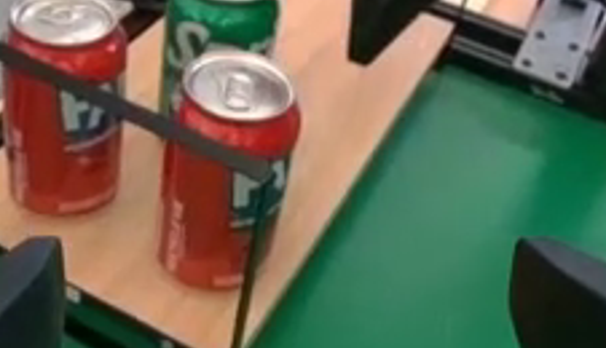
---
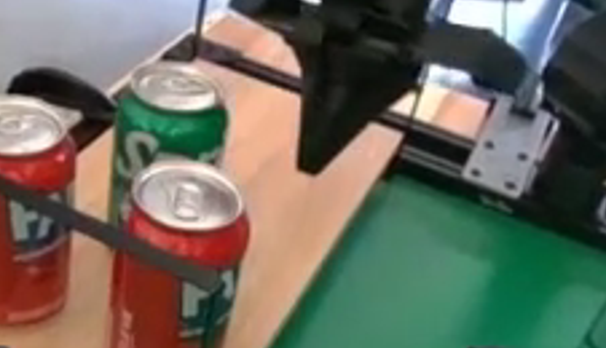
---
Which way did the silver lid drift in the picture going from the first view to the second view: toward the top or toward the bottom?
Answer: toward the bottom
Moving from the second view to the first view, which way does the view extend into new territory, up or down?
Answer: down
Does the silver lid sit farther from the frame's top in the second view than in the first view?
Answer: yes
